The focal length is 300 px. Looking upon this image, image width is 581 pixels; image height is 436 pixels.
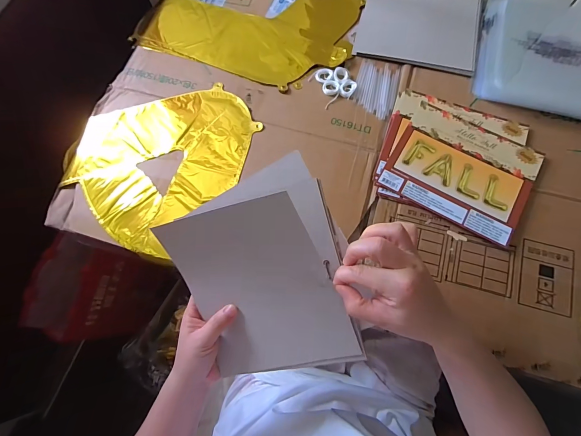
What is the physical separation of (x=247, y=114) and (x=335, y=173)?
0.175 metres

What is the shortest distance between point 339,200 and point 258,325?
215mm

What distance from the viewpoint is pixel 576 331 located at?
387 mm

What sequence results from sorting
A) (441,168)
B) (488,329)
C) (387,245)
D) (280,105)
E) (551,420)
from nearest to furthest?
(387,245) < (488,329) < (441,168) < (280,105) < (551,420)

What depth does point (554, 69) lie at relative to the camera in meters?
0.491

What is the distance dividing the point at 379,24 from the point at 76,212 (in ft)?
2.014

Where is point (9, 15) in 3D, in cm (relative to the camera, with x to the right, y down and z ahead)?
(-66.2, -47.8, 69.7)

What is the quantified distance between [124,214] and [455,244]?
49.2 centimetres

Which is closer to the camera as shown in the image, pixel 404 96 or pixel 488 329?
pixel 488 329

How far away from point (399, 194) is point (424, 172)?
0.176 ft

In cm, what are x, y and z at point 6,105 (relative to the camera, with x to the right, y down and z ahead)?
(-70.6, -27.9, 73.5)

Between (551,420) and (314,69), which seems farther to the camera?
(551,420)

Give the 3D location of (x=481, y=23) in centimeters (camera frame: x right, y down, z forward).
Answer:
(33.6, -34.4, 52.2)

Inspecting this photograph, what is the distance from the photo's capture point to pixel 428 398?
531 millimetres

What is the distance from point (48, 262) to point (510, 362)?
3.699 ft

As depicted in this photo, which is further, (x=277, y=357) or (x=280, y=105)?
(x=280, y=105)

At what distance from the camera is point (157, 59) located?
1.770ft

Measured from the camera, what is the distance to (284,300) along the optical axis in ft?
1.447

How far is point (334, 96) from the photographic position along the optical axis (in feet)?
1.613

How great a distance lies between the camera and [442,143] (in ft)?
1.486

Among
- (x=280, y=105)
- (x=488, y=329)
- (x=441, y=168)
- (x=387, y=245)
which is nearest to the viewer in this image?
(x=387, y=245)

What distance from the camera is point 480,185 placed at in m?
0.432

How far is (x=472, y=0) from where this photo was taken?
537mm
